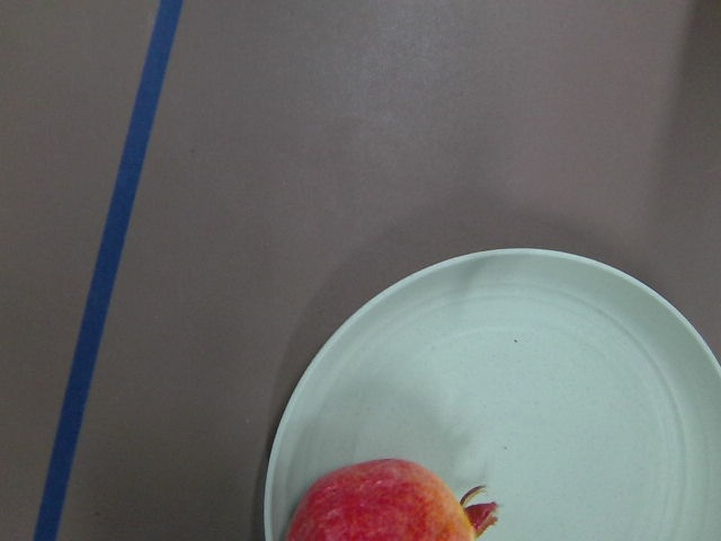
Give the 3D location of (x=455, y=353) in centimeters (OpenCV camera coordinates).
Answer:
(4.6, 4.1, 25.4)

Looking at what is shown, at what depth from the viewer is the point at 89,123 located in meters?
0.24

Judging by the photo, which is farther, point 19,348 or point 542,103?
point 542,103

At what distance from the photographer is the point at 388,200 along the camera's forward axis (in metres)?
0.26

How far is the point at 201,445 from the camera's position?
247 mm

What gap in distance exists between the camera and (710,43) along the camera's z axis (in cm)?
27.6

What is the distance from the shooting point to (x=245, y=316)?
0.817ft

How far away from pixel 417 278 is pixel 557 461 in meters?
0.12

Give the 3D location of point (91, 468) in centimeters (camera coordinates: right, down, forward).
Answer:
(-12.6, 9.3, 24.2)

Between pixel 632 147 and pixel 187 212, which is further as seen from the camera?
pixel 632 147

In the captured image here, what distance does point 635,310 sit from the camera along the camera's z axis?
0.823ft

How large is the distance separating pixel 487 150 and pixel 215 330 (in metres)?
0.16

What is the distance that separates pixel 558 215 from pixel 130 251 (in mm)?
211

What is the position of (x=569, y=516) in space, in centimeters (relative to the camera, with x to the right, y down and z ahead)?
(10.5, 12.5, 26.2)

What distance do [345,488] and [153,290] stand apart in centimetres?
12.6

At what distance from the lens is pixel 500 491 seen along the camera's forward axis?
10.15 inches

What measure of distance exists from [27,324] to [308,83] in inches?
6.77

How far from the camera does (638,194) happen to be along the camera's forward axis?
0.892ft

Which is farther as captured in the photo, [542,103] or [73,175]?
[542,103]

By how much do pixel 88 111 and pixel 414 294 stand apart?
0.17 meters

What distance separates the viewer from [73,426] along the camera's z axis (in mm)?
241
